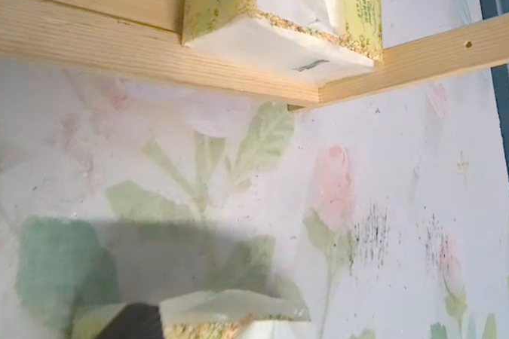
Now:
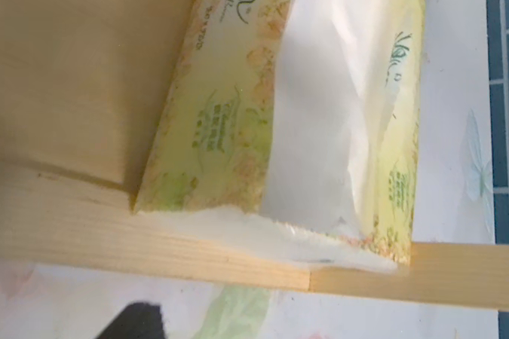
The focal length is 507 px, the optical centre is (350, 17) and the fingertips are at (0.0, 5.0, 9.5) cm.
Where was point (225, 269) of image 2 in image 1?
[253, 84]
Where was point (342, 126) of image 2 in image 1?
out of view
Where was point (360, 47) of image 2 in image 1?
out of view
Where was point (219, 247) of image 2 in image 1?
[246, 70]
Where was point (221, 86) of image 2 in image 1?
out of view
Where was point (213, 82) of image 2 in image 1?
out of view
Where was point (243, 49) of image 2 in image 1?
out of view
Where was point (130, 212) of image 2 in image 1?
[180, 45]
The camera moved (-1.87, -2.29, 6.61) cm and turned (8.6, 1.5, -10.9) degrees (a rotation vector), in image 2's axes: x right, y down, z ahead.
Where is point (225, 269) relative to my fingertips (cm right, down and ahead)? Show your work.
Match in image 1: (253, 84)
Lens distortion: small, but non-square pixels can throw off triangulation
Depth ≈ 18.3 cm
Right of the camera ≈ -4.5 cm
Down from the camera ≈ 8.5 cm
From the fingertips = (right, down, depth) − fingertips = (-4.5, 8.5, 18.3) − (0.0, 5.0, 9.5) = (-4.5, 3.5, 8.8) cm
If I closed now, would that point be between the fingertips? no
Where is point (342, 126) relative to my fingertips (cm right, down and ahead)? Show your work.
Match in image 1: out of view, so can't triangulate
Depth ≈ 15.2 cm
Right of the camera ≈ -0.2 cm
Down from the camera ≈ 3.0 cm
From the fingertips = (right, down, depth) − fingertips = (-0.2, 3.0, 15.2) − (0.0, 5.0, 9.5) = (-0.2, -2.0, 5.7) cm
If I closed now, would that point be between the fingertips? no
